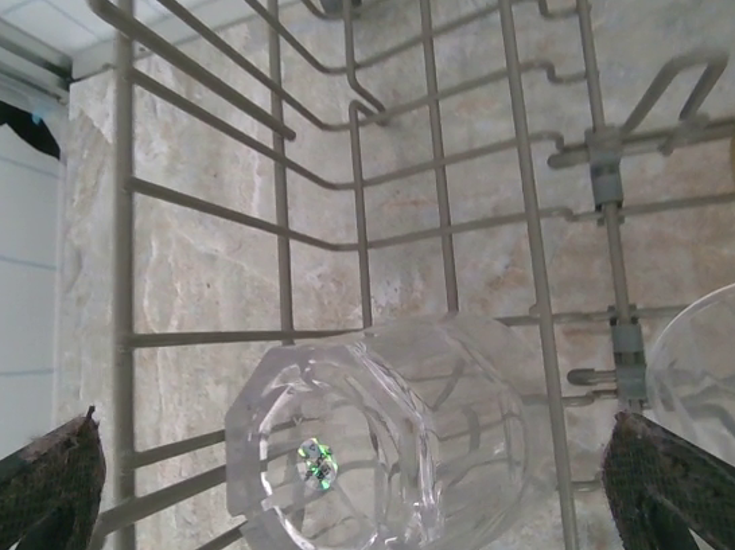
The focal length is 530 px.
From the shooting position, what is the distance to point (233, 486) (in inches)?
5.70

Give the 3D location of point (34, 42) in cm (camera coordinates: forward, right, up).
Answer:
(38.6, -25.5, 17.8)

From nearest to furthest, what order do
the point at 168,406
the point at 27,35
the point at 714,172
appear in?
the point at 714,172, the point at 168,406, the point at 27,35

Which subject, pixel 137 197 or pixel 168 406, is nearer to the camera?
pixel 168 406

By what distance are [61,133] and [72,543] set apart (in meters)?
0.442

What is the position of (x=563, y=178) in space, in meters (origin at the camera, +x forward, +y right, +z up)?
(0.246, 0.091, 0.045)

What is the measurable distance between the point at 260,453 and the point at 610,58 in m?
0.229

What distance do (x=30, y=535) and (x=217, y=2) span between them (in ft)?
1.182

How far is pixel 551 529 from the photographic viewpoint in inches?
9.21

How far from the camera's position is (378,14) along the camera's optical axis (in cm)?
29.2

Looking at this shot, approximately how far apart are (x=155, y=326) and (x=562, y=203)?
0.806 feet

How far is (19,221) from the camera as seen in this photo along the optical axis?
0.398m

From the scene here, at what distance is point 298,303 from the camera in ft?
0.956

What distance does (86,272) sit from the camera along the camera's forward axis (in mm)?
355

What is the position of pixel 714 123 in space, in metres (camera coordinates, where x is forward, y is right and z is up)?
(0.221, 0.144, 0.063)

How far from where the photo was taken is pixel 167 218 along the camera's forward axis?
332 millimetres

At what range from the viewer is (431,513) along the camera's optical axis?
0.403 ft

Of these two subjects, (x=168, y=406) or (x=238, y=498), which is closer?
(x=238, y=498)

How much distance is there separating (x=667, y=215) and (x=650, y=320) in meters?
0.046

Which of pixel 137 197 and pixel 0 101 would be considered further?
pixel 0 101

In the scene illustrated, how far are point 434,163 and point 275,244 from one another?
0.328ft

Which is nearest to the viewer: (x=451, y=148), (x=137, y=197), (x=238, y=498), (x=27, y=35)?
(x=238, y=498)

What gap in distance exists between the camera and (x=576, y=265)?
0.241 m
